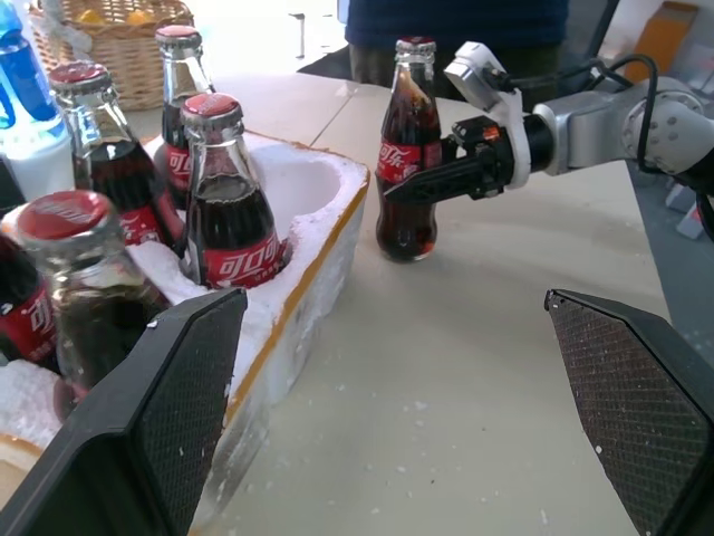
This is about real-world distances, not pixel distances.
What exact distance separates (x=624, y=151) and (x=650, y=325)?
0.329 metres

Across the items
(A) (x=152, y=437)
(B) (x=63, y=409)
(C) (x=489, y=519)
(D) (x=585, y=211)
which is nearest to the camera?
(A) (x=152, y=437)

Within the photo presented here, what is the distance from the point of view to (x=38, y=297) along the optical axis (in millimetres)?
204

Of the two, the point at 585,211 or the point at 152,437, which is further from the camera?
the point at 585,211

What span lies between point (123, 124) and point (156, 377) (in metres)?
0.228

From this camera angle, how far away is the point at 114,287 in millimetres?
152

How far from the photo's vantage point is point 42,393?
0.181 metres

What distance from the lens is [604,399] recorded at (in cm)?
8.0

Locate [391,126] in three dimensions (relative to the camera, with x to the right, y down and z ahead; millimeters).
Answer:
(26, -108, 336)

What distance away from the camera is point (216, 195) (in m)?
0.217

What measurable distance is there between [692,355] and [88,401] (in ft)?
0.292

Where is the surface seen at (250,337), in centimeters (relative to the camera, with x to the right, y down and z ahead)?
(-5.1, 3.3, 21.2)

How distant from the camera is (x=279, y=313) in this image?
225mm

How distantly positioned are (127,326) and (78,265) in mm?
34

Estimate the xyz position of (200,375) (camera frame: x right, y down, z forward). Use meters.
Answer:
(-0.027, 0.018, 0.076)

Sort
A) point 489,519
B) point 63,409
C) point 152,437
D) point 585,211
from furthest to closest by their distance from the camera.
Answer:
point 585,211 > point 489,519 > point 63,409 > point 152,437

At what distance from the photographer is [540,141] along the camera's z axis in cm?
34.0

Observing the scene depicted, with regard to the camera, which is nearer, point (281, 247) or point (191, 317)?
point (191, 317)

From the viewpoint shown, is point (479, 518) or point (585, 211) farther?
point (585, 211)

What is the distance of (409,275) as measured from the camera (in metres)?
0.390

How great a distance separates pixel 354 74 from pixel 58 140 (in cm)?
50.8

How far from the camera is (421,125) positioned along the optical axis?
12.86 inches

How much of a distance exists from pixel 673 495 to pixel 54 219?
162 mm
